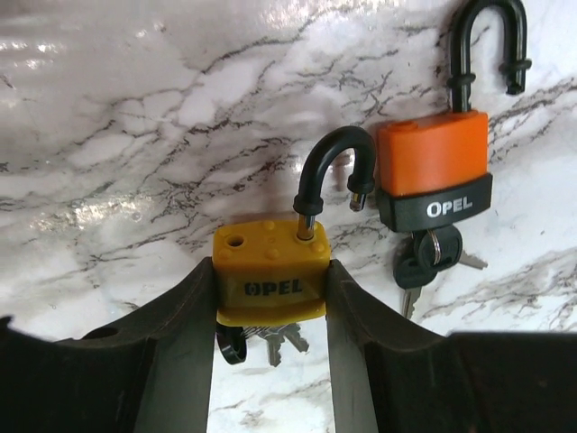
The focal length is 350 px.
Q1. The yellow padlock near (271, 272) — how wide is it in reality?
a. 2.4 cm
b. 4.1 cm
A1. b.

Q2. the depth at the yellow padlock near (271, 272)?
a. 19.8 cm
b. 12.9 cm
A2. b.

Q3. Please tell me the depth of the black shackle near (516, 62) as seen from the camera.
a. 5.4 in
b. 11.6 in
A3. a.

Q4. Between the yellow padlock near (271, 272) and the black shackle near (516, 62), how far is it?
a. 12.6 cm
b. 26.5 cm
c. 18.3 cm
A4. a.

